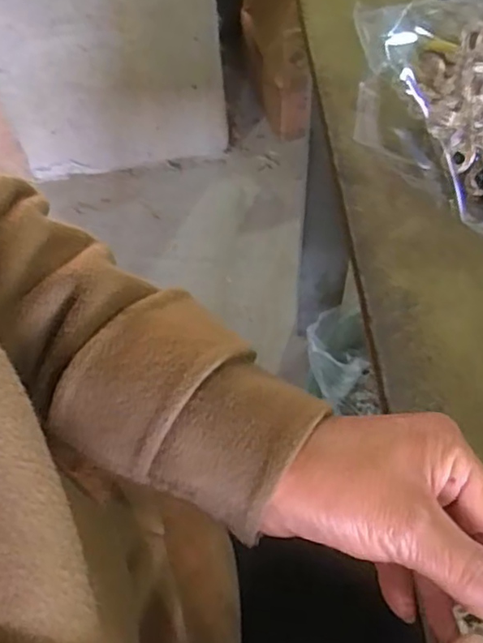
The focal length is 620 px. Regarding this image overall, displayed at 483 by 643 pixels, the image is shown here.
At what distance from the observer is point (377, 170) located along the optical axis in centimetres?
46.4

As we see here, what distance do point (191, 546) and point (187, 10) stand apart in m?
0.941

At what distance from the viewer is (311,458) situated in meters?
0.241

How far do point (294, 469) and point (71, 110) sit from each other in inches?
47.08

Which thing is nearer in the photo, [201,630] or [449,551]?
[449,551]

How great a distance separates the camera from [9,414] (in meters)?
0.198

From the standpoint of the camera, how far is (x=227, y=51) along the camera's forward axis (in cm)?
148.8

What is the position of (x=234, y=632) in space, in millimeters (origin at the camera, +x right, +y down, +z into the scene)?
(-4, 211, 414)

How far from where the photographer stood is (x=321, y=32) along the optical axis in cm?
53.5

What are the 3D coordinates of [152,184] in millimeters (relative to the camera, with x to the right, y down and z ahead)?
(-199, -308, 1402)

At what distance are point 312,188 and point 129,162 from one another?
0.683 m

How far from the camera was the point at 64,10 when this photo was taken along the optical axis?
1073 mm

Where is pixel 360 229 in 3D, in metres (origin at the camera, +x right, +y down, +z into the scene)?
(0.085, -0.065, 0.437)

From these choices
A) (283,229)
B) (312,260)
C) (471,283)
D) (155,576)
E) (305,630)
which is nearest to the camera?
(155,576)

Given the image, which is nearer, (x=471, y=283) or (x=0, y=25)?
(x=471, y=283)

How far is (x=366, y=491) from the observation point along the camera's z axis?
0.767 ft

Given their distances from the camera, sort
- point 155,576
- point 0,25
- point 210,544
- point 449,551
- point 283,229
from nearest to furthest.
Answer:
point 449,551
point 155,576
point 210,544
point 0,25
point 283,229

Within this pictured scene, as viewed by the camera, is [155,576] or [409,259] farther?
[409,259]

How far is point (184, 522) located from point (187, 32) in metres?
0.933

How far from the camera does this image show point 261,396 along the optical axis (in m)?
0.255

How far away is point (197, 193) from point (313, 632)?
1041mm

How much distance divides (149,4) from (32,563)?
106.2 centimetres

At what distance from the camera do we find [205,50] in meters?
1.157
